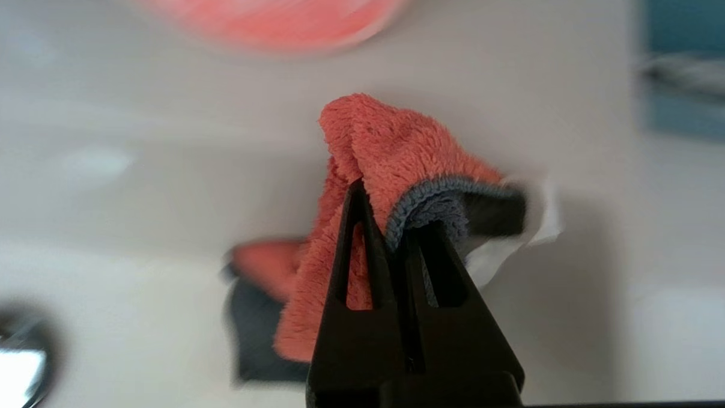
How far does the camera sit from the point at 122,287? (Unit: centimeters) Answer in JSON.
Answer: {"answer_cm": 24.3}
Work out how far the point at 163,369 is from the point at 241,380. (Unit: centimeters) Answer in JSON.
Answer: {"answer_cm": 4.9}
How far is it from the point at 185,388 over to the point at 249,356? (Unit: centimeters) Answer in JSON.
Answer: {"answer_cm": 4.6}
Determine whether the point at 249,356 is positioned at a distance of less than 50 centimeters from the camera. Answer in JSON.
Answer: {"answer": true}
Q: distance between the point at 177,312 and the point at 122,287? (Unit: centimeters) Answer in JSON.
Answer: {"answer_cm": 3.9}
